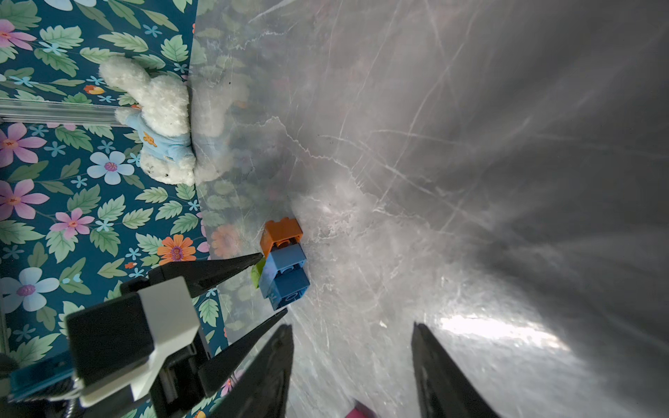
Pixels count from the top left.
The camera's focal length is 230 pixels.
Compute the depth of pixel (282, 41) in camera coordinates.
0.211 metres
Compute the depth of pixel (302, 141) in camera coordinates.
0.208 metres
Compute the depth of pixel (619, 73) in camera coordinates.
0.070 metres
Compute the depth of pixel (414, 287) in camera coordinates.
0.138 metres
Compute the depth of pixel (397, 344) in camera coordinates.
0.156 metres
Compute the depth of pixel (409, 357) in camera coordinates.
0.149 metres
